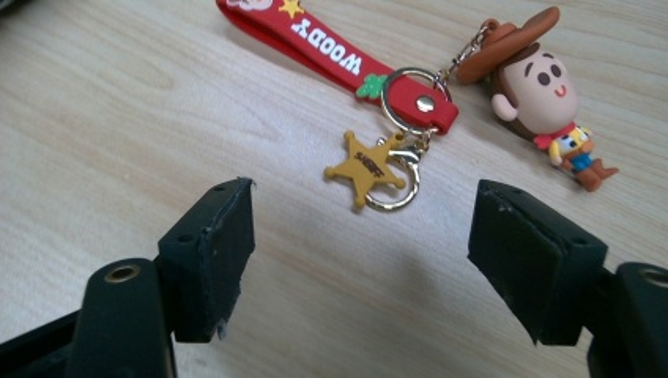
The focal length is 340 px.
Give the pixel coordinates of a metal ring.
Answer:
(411, 95)

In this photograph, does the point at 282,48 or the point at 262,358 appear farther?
the point at 282,48

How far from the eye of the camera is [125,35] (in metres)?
0.146

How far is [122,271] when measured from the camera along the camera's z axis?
0.064 m

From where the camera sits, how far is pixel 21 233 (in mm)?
114

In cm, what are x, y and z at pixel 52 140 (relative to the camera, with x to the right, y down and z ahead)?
(-10.5, -1.8, 12.7)

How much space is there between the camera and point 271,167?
0.129 m

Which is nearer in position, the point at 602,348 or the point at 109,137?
the point at 602,348

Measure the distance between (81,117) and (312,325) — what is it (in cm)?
11.7

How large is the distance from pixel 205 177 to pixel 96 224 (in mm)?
39

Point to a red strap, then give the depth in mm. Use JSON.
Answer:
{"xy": [330, 48], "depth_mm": 141}

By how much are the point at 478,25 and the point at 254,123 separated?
116mm

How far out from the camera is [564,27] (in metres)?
0.165

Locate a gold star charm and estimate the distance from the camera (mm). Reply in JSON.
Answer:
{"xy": [364, 167], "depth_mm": 126}

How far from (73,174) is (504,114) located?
162 mm

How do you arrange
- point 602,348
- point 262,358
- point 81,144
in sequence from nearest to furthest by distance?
point 602,348 < point 262,358 < point 81,144

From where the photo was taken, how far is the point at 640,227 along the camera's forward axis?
0.432 feet

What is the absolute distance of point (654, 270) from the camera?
0.207 ft

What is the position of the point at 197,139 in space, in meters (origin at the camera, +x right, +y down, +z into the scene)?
(-0.052, -0.019, 0.131)

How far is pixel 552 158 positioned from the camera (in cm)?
13.2
